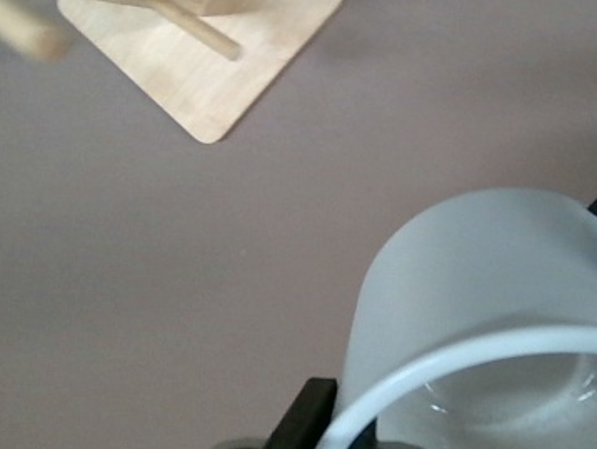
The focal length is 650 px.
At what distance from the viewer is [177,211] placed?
0.534 meters

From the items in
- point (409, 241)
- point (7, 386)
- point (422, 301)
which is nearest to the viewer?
point (422, 301)

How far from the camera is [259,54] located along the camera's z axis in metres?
0.480

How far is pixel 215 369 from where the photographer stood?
56.4 cm

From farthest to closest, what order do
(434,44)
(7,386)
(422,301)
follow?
(7,386) → (434,44) → (422,301)

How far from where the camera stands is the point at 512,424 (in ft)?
0.640

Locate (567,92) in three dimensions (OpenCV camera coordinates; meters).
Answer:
(0.197, -0.096, 0.449)

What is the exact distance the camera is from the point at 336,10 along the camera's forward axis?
0.465 m

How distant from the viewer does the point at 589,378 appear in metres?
0.186

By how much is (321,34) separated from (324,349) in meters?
0.252

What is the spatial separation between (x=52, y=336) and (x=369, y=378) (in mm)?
520

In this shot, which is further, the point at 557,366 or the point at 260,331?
the point at 260,331

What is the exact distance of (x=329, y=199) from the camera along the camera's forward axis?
1.661 ft

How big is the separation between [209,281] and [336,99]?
182 mm

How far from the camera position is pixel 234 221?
1.728 feet

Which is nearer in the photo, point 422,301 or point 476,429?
point 422,301

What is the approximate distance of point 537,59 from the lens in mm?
448

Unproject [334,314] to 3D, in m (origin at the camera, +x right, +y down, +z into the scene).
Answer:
(0.030, 0.073, 0.530)

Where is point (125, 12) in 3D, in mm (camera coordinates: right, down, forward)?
(-128, -159, 494)

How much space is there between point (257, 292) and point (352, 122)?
0.160 meters

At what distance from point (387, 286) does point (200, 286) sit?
0.415 metres

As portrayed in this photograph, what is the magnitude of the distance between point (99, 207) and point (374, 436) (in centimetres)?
45.6

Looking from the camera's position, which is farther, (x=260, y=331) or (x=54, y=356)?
(x=54, y=356)
